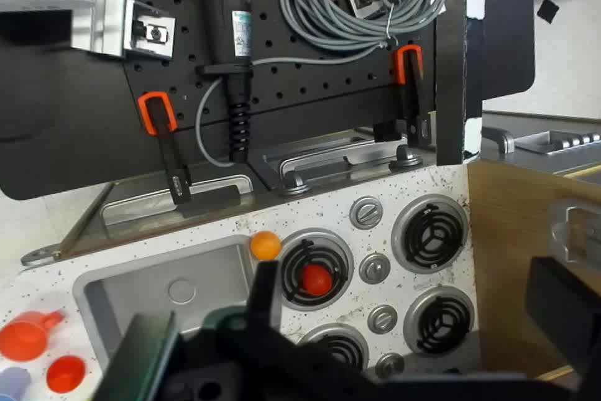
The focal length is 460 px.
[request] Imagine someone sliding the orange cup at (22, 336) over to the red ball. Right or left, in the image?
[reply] right
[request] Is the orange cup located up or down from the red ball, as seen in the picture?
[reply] down
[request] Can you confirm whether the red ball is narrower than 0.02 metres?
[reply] no
